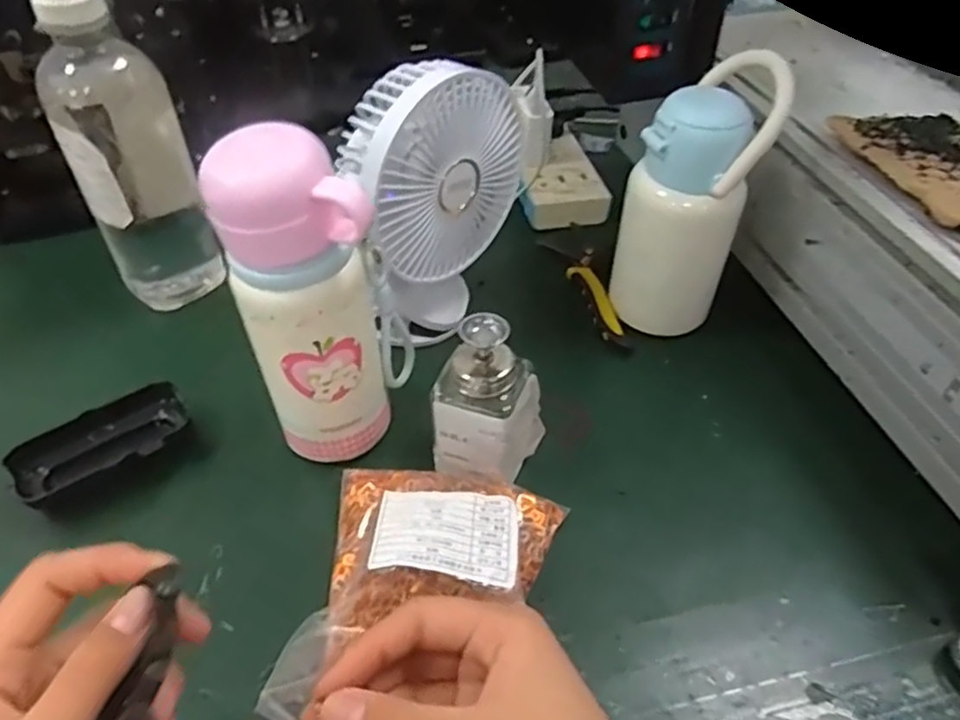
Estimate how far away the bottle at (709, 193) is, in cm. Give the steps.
Opposite edges: (753, 49), (638, 331)
Physical size ≈ 23.0 cm
Size in the image = √((753 − 638)² + (331 − 49)²) = 305 px
Focal length ≈ 680 px
Depth = focal length × physical size ÷ size in the image = 680 × 23.0 ÷ 305 = 51.3 cm
